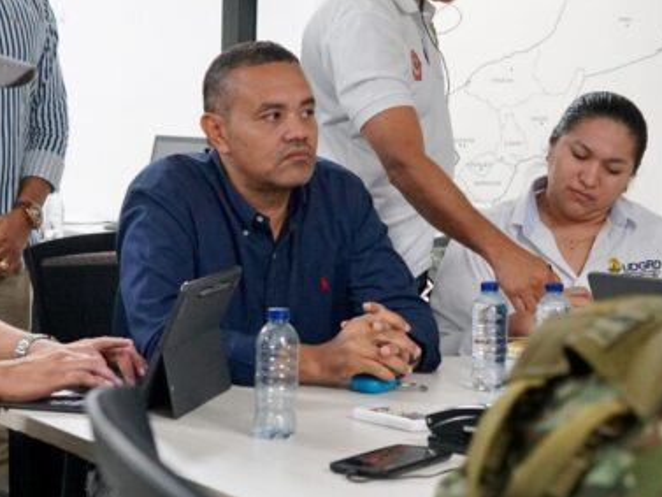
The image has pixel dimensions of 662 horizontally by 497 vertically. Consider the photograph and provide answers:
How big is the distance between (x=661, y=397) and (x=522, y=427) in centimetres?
12

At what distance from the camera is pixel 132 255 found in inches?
112

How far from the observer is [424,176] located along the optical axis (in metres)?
3.37

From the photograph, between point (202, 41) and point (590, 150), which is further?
point (202, 41)

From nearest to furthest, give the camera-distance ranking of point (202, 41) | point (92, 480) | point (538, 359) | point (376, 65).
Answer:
point (538, 359) < point (92, 480) < point (376, 65) < point (202, 41)

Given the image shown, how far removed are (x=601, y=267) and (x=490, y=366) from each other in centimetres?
73

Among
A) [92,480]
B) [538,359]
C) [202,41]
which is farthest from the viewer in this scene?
[202,41]

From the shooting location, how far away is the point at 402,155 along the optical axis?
3.40 m

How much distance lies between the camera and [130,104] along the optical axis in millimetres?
5049

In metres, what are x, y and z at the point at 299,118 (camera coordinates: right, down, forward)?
(-0.06, -0.25, 2.98)

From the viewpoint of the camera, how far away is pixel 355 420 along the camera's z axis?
246 centimetres

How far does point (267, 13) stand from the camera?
4.78 metres

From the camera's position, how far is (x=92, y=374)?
2599 mm

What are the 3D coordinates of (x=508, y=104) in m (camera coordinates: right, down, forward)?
(0.61, -0.49, 5.22)

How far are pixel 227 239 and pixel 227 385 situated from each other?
0.35m

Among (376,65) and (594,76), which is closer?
(376,65)

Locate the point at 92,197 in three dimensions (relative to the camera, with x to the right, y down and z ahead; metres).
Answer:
(-0.76, -0.16, 4.93)

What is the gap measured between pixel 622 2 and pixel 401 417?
10.9 ft

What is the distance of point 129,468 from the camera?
1.28m

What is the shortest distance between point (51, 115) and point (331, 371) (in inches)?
61.9

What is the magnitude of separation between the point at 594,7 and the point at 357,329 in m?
2.95

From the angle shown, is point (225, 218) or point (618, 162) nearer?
point (225, 218)

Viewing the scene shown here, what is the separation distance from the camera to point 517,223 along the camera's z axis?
3581mm
